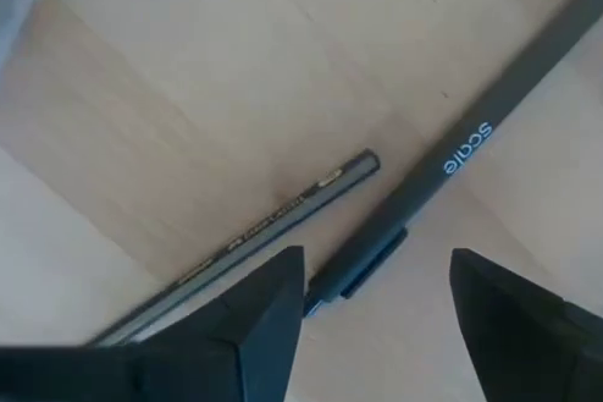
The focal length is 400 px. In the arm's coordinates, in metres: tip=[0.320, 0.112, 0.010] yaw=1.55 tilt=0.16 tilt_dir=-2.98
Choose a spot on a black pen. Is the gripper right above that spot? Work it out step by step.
Black pen: pixel (379, 235)
Going straight down, the gripper lands at: (380, 252)
Error right in the image ≈ -0.001 m
Error up in the image ≈ 0.006 m
Image right, in the arm's axes = (cos(yaw), sin(yaw)) = (cos(1.55), sin(1.55)) = (0.021, 1.000)
Image up, in the arm's axes = (-sin(yaw), cos(yaw)) = (-1.000, 0.021)
Move = error right × image right + error up × image up = -0.001 × (0.021, 1.000) + 0.006 × (-1.000, 0.021) = (-0.006, -0.001) m
Target = tip + move = (0.320, 0.112) + (-0.006, -0.001) = (0.314, 0.111) m
Distance to move = √((-0.006)² + (-0.001)²) = 0.006 m
Lined up (within 0.02 m)? 0.006 < 0.02, so yes
